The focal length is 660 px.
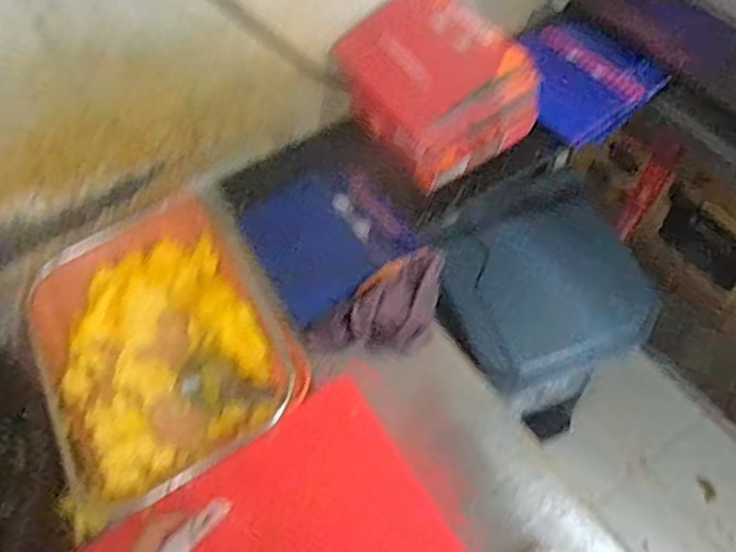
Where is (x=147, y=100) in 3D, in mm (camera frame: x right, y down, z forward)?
(-231, -185, 683)

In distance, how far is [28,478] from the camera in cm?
60.6

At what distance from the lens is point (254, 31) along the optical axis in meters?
0.69

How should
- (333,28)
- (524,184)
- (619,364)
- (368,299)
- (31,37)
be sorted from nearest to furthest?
(31,37) < (368,299) < (333,28) < (524,184) < (619,364)

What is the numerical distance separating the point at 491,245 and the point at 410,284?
1.180 feet

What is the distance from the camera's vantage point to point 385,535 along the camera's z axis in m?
0.60

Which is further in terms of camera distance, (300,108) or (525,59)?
(300,108)

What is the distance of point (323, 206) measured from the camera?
753 millimetres

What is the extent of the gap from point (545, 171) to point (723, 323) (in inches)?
20.54

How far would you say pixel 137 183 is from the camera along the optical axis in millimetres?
742

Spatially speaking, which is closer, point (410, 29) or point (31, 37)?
point (31, 37)

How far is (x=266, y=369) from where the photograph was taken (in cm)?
65.7

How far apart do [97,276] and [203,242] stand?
114 mm

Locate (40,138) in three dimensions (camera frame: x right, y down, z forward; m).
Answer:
(-0.318, -0.136, 0.641)

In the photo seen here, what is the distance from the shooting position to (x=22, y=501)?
1.977ft

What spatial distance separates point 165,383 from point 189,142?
0.862 ft

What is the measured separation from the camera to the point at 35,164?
656mm

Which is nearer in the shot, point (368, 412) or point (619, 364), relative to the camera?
point (368, 412)

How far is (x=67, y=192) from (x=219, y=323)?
0.22 meters

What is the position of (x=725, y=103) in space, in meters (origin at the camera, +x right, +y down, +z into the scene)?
(0.578, -0.278, 1.013)

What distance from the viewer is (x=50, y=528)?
615mm

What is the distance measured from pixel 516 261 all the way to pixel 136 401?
1.883 ft

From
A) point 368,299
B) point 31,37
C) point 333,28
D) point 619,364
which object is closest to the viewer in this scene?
point 31,37
